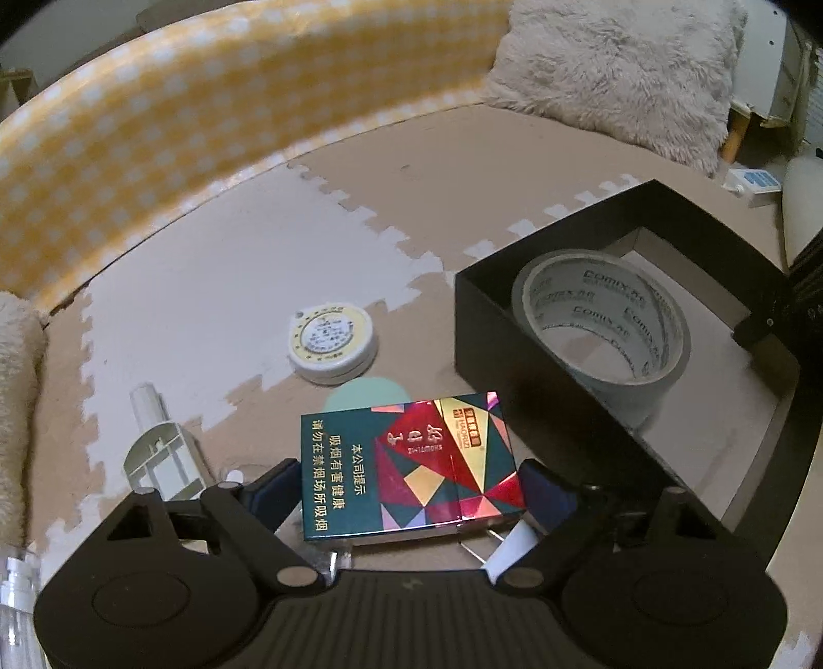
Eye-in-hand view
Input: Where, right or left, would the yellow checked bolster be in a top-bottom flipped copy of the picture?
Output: left
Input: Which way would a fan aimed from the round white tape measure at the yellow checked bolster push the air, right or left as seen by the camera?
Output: left
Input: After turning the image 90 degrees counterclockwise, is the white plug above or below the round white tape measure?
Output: above
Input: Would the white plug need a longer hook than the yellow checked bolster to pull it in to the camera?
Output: no
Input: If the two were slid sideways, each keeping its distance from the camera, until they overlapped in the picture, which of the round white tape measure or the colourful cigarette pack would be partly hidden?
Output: the round white tape measure
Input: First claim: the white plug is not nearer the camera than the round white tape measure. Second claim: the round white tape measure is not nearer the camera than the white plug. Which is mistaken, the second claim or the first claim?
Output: the first claim
